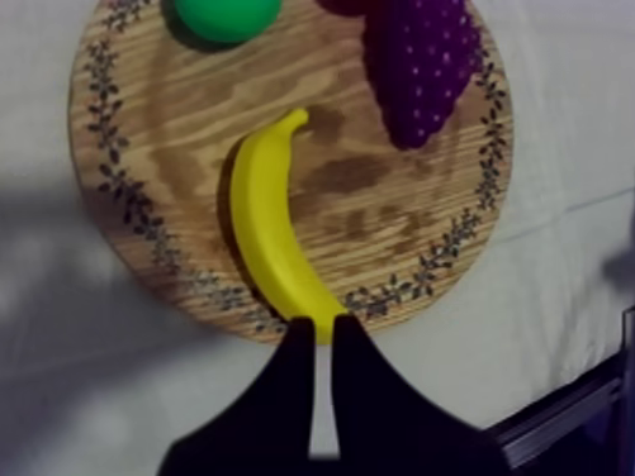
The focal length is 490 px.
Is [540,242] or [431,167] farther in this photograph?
[540,242]

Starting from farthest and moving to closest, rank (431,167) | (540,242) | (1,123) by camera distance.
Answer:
(540,242) → (431,167) → (1,123)

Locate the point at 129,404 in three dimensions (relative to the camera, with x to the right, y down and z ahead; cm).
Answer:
(-12.6, 11.2, 29.9)

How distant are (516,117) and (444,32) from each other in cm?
12.1

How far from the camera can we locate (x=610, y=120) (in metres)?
0.447

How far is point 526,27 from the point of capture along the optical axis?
41.3 cm

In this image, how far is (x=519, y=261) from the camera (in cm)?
39.8

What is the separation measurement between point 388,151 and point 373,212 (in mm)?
47

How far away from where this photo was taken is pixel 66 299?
289 mm

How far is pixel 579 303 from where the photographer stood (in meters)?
0.423

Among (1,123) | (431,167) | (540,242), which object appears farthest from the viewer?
(540,242)

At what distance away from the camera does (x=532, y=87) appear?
16.18 inches

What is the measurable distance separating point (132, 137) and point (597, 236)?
42.7cm

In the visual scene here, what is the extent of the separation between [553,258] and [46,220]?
41.3cm

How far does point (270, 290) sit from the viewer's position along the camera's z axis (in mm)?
299

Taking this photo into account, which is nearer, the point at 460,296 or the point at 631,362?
the point at 460,296

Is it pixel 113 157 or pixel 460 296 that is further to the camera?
pixel 460 296

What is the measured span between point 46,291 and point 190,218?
0.110 meters

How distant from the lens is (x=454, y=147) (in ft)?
1.198

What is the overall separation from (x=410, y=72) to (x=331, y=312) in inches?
6.82

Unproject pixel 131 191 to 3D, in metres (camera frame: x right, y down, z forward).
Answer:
(-0.118, -0.029, 0.294)

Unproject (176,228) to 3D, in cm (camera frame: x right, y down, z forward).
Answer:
(-9.0, -0.6, 30.6)

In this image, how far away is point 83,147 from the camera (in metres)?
0.280
